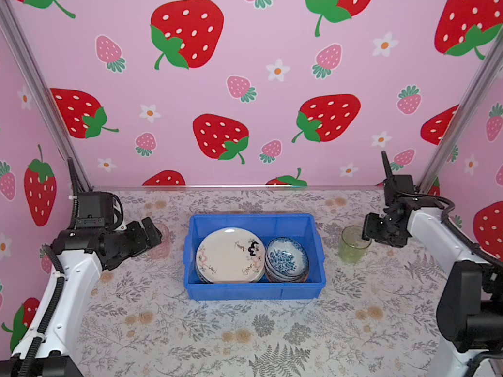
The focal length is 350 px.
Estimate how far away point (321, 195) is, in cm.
122.8
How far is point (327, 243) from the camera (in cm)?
109.6
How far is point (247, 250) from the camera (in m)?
1.030
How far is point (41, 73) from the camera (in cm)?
94.6
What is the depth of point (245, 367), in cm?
86.1
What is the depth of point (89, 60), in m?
0.933
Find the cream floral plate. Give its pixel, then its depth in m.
(225, 255), 1.022 m
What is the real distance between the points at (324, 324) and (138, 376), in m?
0.484
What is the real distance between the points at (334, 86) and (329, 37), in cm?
13.8
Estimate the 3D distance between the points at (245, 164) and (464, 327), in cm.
83.1
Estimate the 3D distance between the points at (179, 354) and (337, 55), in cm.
86.8
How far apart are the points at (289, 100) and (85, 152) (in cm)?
66.9
